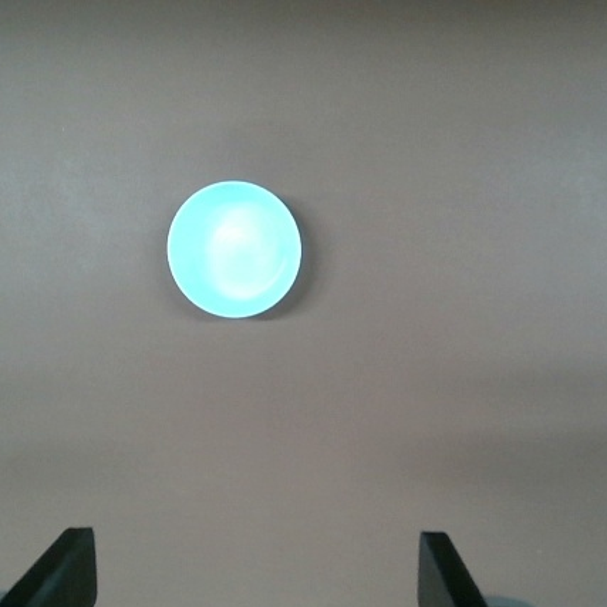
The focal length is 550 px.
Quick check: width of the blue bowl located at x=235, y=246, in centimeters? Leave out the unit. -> 12.4
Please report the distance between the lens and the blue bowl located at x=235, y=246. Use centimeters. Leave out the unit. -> 52.3
